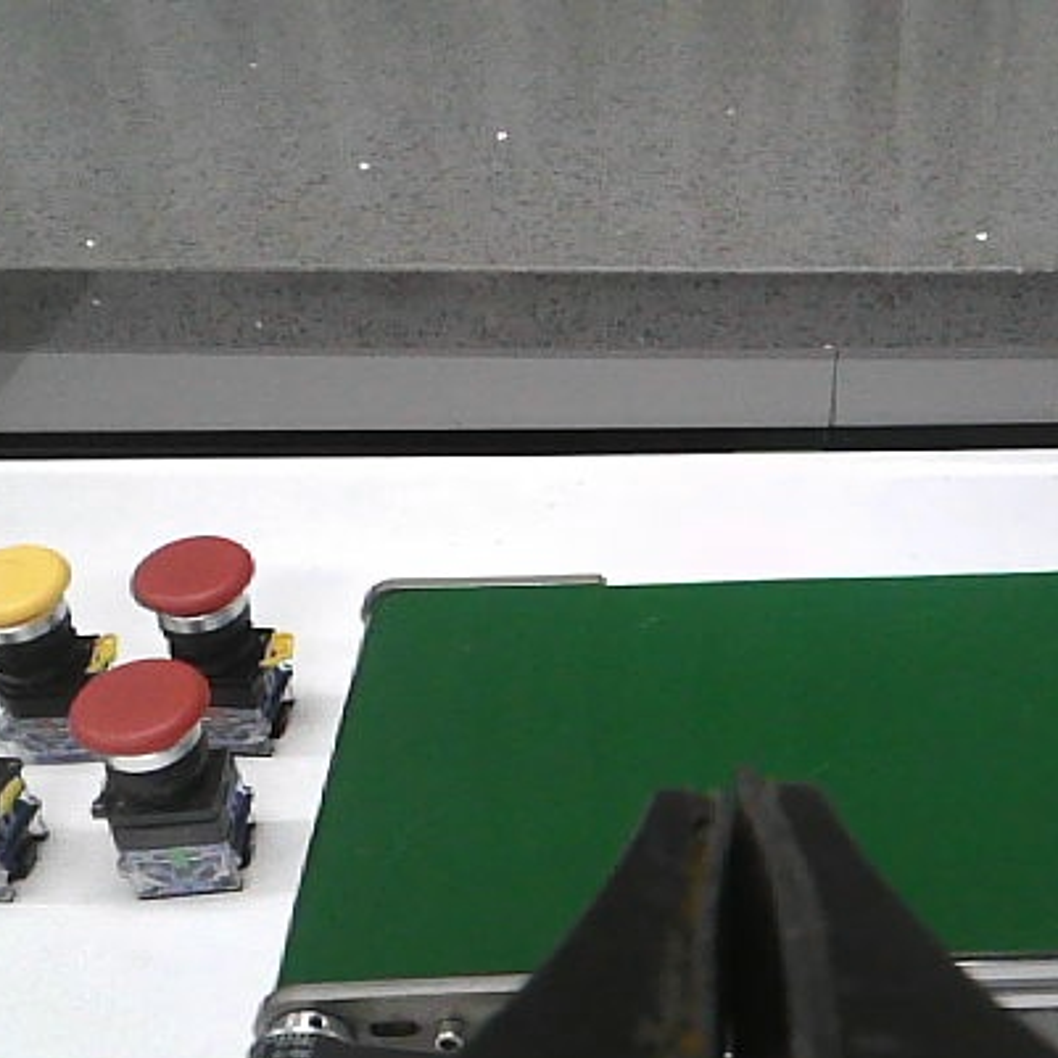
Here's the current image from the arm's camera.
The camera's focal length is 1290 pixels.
Q: If this photo were flipped left-to-right, would the yellow button near (11, 587) be to the right or left of the red button near (199, 573)?
A: right
Q: Where would the red button near (199, 573) land, top or bottom, once the image is given a quarter-turn clockwise?
A: top
Q: To keep the yellow button near (11, 587) in view, which half of the photo should you cover, the right or left?
A: right
